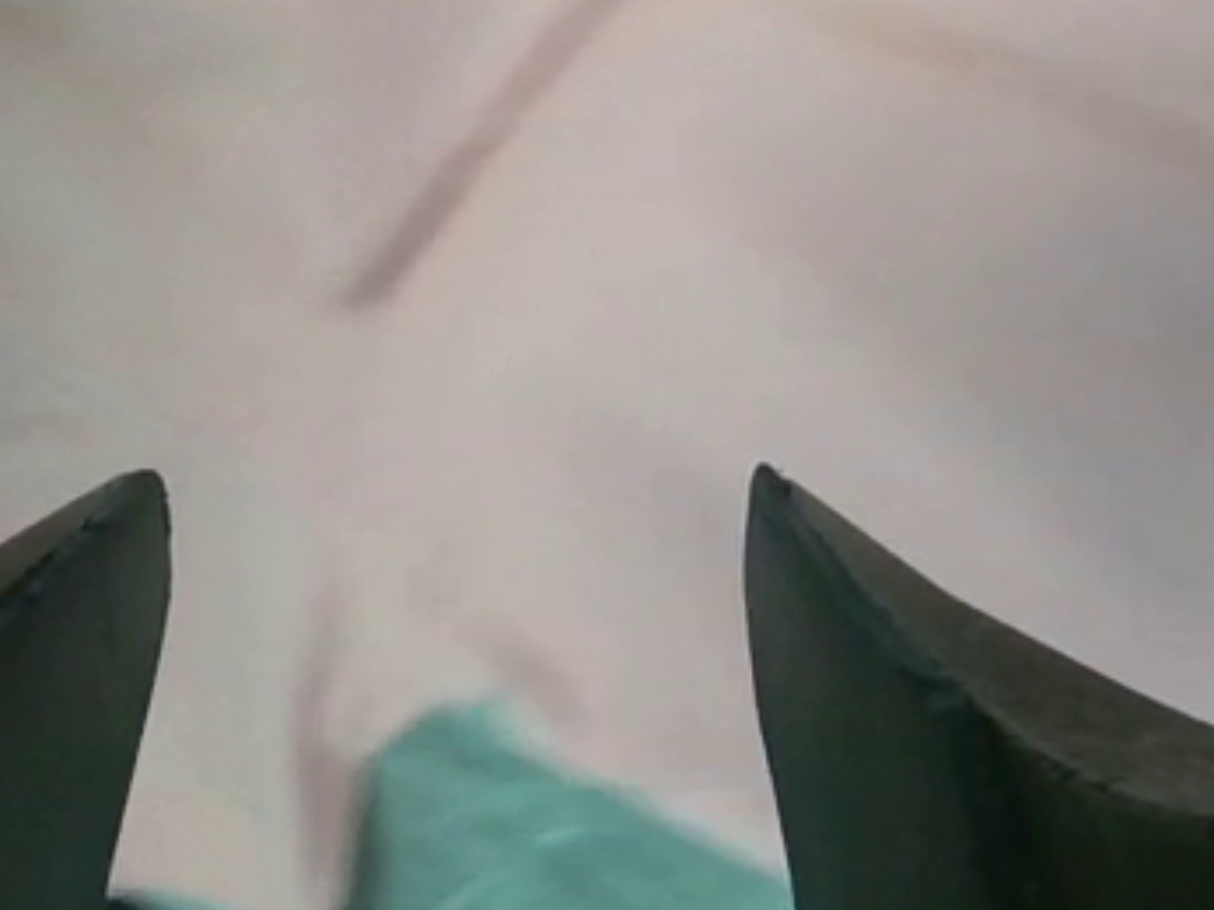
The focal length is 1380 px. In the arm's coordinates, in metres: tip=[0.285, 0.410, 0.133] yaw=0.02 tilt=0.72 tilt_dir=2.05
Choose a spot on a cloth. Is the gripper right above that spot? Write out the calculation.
Cloth: at (453, 29)
Where the gripper would land: (702, 296)
Gap right in the image: about -0.048 m
Gap up in the image: about 0.048 m
Image right, in the arm's axes = (cos(yaw), sin(yaw)) = (cos(0.02), sin(0.02)) = (1.000, 0.020)
Image up, in the arm's axes = (-sin(yaw), cos(yaw)) = (-0.020, 1.000)
Move = gap right * image right + gap up * image up = -0.048 * (1.000, 0.020) + 0.048 * (-0.020, 1.000) = (-0.049, 0.047) m
Target = tip + move = (0.285, 0.410) + (-0.049, 0.047) = (0.236, 0.457) m
Length of the move = sqrt((-0.049)^2 + 0.047^2) = 0.068 m
Lined up (within 0.02 m)? 0.068 >= 0.02, so no
